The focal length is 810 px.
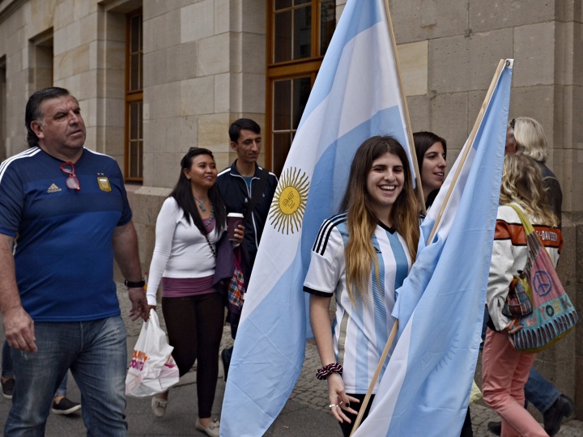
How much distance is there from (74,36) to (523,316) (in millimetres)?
10969

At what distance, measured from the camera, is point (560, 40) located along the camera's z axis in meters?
5.48

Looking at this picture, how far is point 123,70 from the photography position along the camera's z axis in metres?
12.4

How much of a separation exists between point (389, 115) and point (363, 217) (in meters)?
0.60

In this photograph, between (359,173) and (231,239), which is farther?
(231,239)

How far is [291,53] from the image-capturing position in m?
8.80

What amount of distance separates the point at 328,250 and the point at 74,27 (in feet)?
37.6

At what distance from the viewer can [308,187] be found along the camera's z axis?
335cm

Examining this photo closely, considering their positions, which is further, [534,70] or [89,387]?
[534,70]

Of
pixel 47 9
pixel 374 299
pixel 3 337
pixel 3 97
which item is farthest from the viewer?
pixel 3 97

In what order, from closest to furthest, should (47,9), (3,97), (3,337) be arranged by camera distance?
(3,337) < (47,9) < (3,97)

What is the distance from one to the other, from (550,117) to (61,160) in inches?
130

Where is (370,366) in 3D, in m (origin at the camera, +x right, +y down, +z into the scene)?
(0.29, 0.55, 3.03)

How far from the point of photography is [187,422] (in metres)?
5.50

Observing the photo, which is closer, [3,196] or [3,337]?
[3,196]

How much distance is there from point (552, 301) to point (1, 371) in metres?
4.38

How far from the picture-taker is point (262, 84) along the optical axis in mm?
9135

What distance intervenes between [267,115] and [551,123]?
4305mm

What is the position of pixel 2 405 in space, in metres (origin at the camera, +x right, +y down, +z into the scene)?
(-2.10, 1.35, 5.85)

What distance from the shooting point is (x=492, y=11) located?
584cm

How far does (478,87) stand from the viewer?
5940 mm

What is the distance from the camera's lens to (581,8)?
5533 mm

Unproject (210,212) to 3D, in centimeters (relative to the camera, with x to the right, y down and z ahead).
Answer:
(-54, -4, 544)
